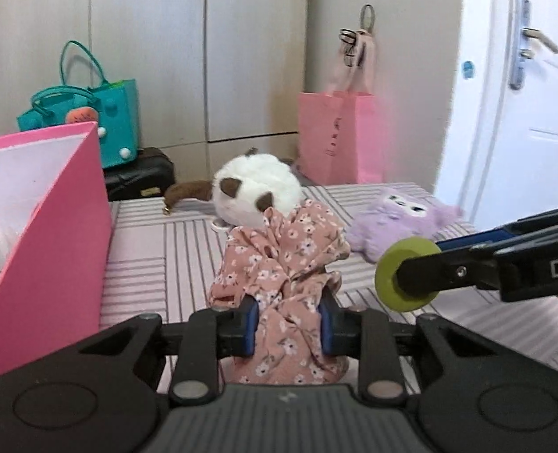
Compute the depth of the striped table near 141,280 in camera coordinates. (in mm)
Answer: It's about 252 millimeters away.
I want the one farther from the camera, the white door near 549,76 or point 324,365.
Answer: Looks like the white door near 549,76.
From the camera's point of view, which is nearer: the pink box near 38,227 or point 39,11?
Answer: It's the pink box near 38,227.
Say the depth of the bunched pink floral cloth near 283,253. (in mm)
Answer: Approximately 157 millimeters.
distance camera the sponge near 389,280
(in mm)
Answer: 171 millimeters or so.
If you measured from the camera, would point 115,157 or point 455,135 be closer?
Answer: That would be point 455,135.
